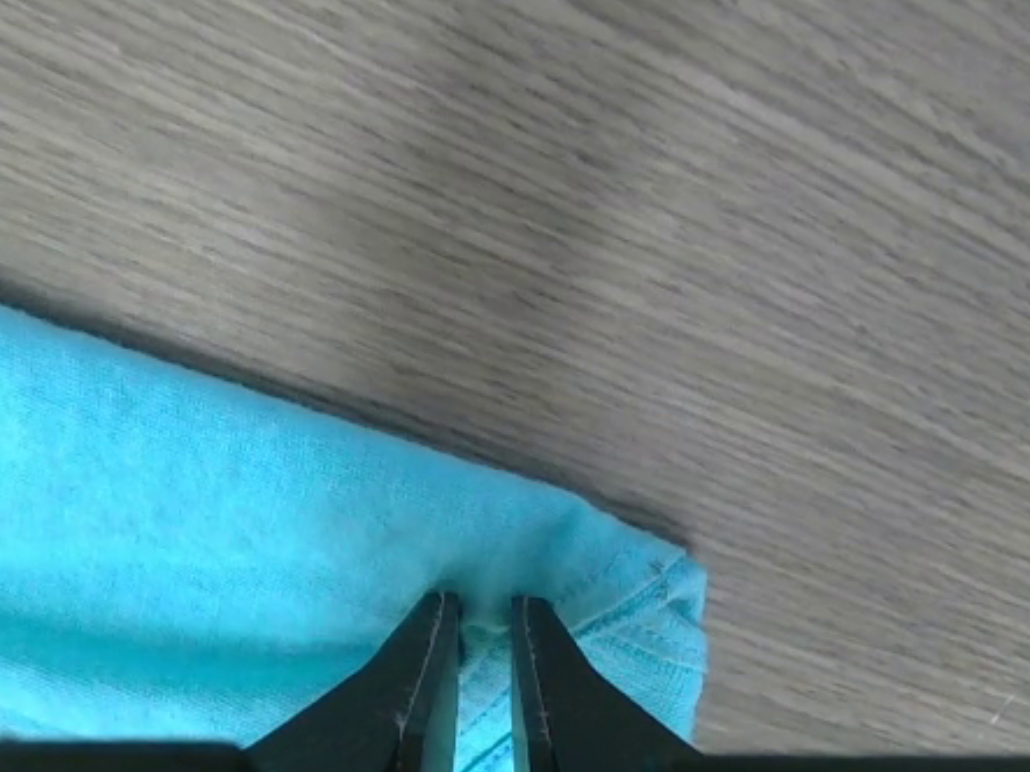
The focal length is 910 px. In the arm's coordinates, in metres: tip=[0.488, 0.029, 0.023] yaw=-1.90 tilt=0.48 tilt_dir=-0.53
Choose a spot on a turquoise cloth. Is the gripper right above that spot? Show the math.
Turquoise cloth: pixel (24, 529)
Going straight down, the gripper lands at: (479, 613)
Offset right in the picture: about -0.069 m
Offset up in the picture: about 0.019 m
Picture right, in the arm's axes = (cos(yaw), sin(yaw)) = (cos(-1.90), sin(-1.90)) = (-0.323, -0.946)
Picture up, in the arm's axes = (-sin(yaw), cos(yaw)) = (0.946, -0.323)
Move = offset right * picture right + offset up * picture up = -0.069 * (-0.323, -0.946) + 0.019 * (0.946, -0.323) = (0.040, 0.059) m
New position = tip + move = (0.488, 0.029) + (0.040, 0.059) = (0.528, 0.088) m
Length of the move = sqrt(0.040^2 + 0.059^2) = 0.071 m
Lined up (within 0.02 m)? 0.071 >= 0.02, so no
